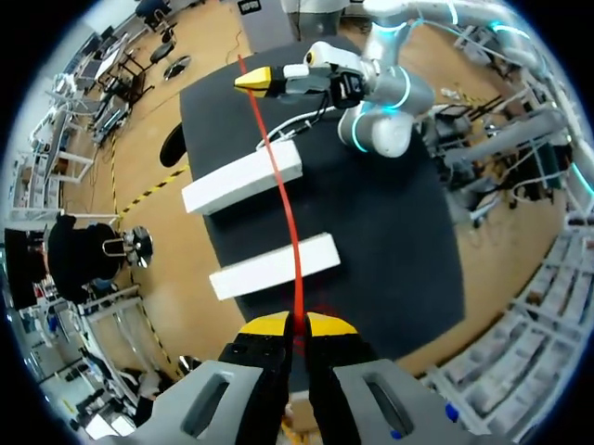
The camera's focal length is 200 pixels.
Where along the depth axis is the spot at [236, 98], counting from the camera? Say it as you would aloud. fifty centimetres
does the camera sit more than 70 centimetres from the spot at [134, 197] yes
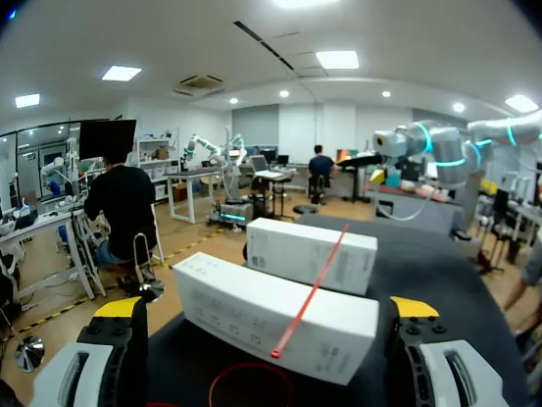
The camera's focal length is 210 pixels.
Where along the depth axis is the spot at [397, 204], counting from the camera? Say it as you would aloud. one hundred sixty-one centimetres
does the camera sit more than 230 centimetres from the spot at [270, 210] yes
